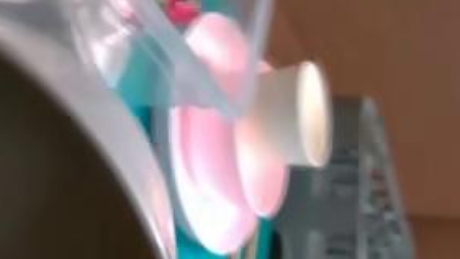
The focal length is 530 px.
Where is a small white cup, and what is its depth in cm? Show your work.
Position in the image: (290, 115)
Opposite edges: (288, 68), (288, 163)
Apparent span = 163 - 68 = 95 px
True span ≈ 6.6 cm
Distance = focal length * true span / apparent span = 530 * 6.6 / 95 = 36.8 cm
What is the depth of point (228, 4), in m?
0.27
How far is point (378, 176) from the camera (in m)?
0.71
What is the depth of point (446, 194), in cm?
102.7
